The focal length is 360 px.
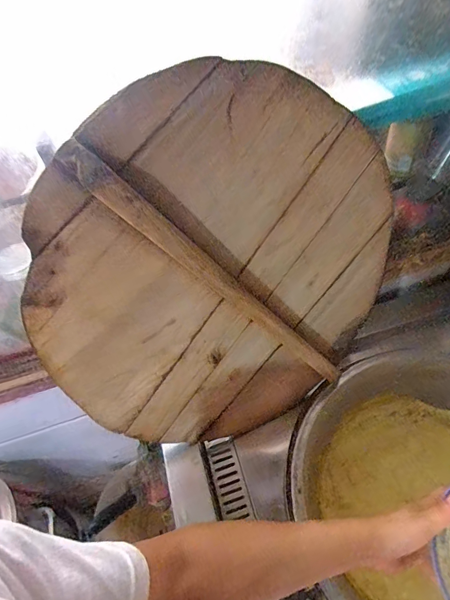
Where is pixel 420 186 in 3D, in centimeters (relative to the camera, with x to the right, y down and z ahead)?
(36.9, -21.2, 67.0)

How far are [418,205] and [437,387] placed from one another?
39.0cm

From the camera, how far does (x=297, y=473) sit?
23.31 inches

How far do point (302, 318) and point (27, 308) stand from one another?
1.295 feet

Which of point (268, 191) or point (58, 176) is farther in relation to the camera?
point (268, 191)

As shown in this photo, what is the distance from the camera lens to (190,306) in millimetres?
512

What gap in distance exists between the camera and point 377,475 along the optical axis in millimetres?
717

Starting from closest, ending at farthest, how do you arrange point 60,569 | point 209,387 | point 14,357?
point 60,569, point 209,387, point 14,357

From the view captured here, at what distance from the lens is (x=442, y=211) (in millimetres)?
688

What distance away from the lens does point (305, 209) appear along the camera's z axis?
0.50 m

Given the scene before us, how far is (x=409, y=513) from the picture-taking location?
0.37 metres

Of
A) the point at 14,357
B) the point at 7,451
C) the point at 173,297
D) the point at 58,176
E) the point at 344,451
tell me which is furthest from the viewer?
the point at 7,451

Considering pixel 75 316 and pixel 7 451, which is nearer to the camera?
pixel 75 316

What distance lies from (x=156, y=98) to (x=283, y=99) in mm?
154

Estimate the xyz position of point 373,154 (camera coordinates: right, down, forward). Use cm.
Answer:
(20.8, -20.2, 50.5)

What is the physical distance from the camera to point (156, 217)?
1.433 feet

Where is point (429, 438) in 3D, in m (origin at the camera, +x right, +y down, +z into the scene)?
(0.448, 0.302, 0.733)

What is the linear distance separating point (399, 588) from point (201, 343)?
0.57 metres

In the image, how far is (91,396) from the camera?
1.699 feet

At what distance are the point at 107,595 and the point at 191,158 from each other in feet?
1.40

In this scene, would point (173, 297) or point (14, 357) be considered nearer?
point (173, 297)

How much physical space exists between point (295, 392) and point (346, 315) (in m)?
0.18

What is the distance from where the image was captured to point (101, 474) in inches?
43.04
